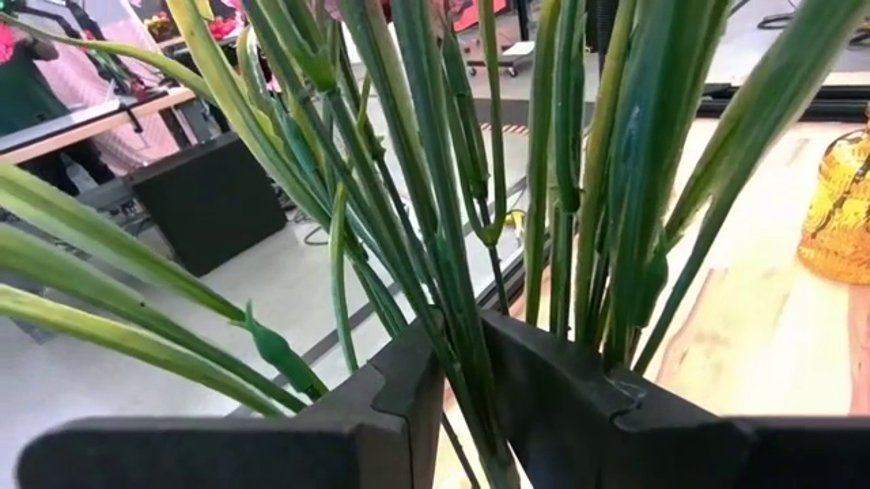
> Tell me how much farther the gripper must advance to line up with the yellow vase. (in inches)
Roughly 8.7 inches.
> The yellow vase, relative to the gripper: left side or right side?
Right.
